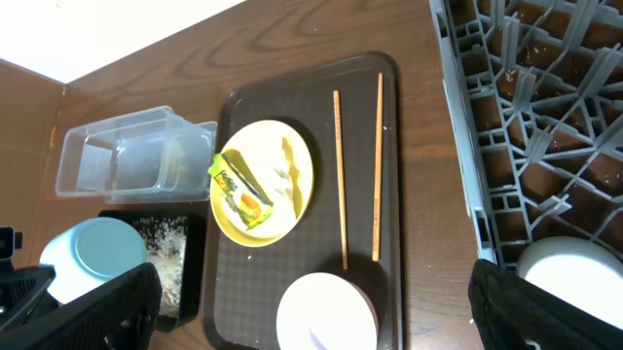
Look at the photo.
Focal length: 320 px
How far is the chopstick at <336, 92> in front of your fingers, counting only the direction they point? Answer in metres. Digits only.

0.375

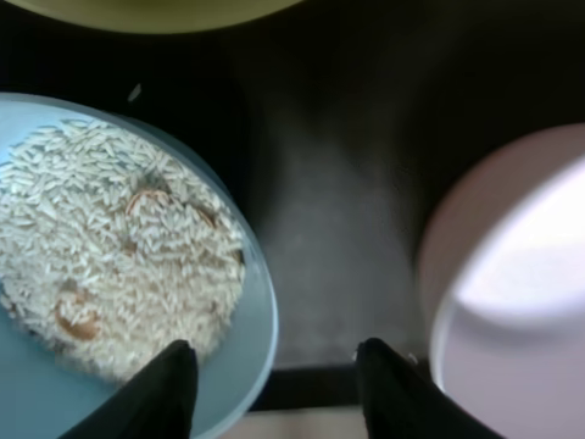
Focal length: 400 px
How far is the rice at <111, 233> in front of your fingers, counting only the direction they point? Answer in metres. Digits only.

0.046

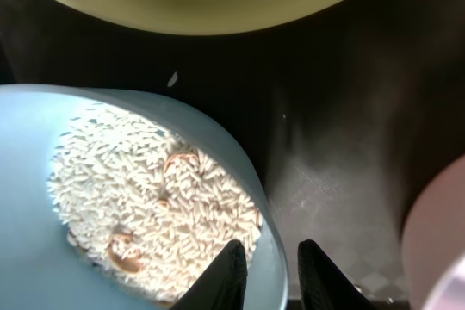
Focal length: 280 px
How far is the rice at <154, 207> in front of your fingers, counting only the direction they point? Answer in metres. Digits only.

0.029

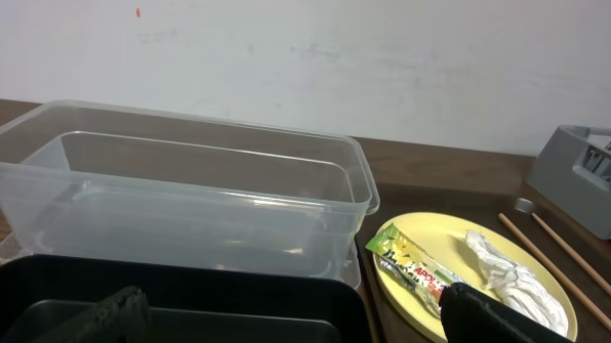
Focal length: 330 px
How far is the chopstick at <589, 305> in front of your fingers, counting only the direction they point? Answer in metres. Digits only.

0.172

